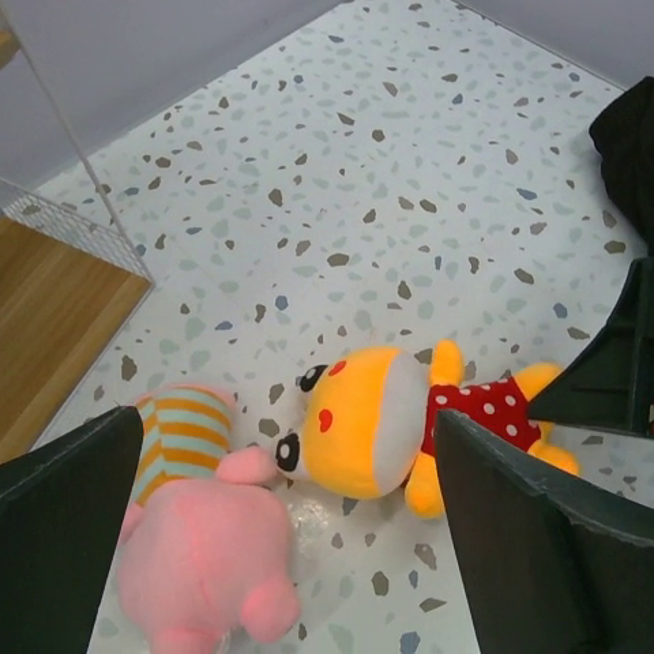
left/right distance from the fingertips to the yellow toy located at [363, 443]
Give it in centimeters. right: 4.0cm
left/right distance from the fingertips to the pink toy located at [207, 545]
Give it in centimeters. left: 5.6cm
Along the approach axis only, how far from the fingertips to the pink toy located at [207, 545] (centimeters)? 3.5cm
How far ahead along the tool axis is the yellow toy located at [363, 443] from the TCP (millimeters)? 93mm
